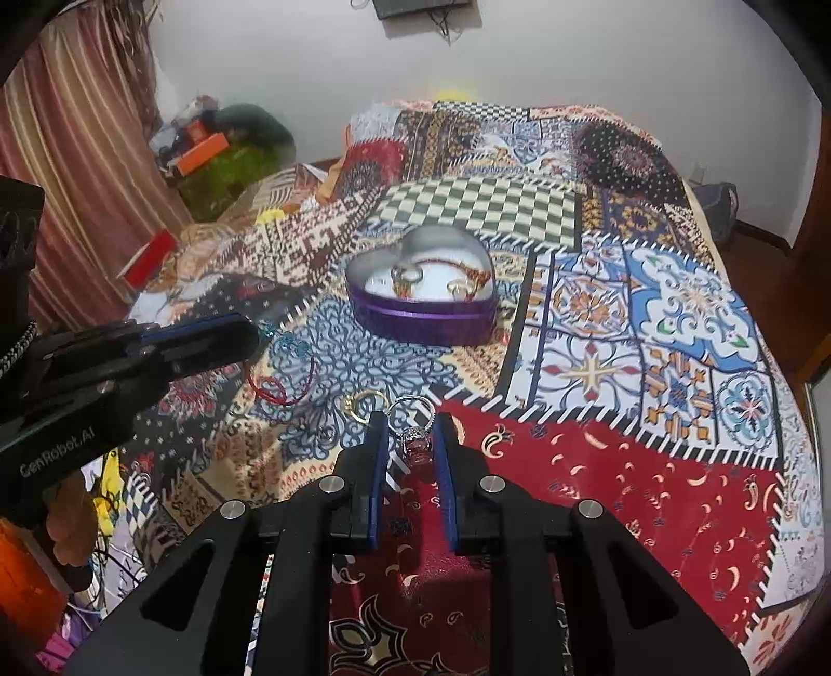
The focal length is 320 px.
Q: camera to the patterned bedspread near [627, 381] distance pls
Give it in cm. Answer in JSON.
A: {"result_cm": 14.5}
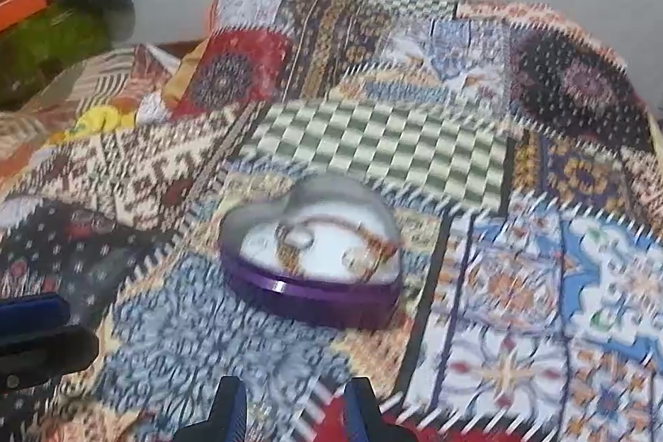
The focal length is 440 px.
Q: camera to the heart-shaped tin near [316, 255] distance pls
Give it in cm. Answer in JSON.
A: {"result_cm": 23.4}
